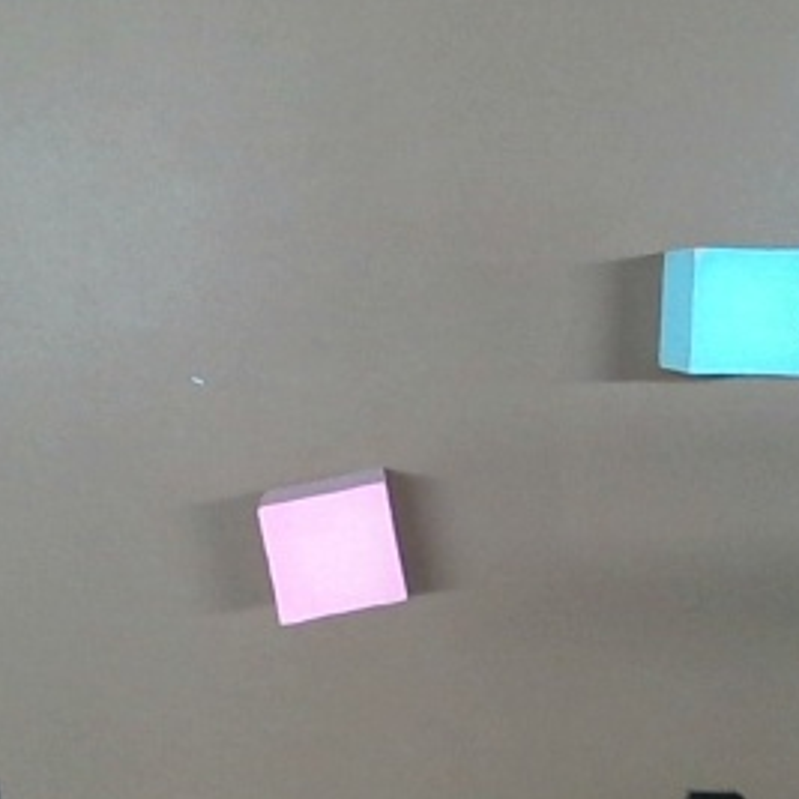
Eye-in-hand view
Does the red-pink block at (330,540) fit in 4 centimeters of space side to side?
No

